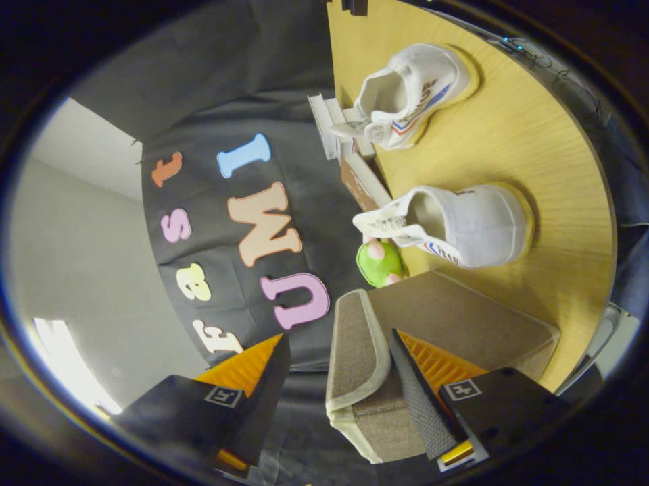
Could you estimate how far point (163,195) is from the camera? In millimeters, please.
1048 millimeters.
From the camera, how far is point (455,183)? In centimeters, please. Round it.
23 centimeters.
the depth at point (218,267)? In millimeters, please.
1060 millimeters.
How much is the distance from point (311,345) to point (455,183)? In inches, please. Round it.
43 inches.
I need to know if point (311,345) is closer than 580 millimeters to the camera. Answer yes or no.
No.
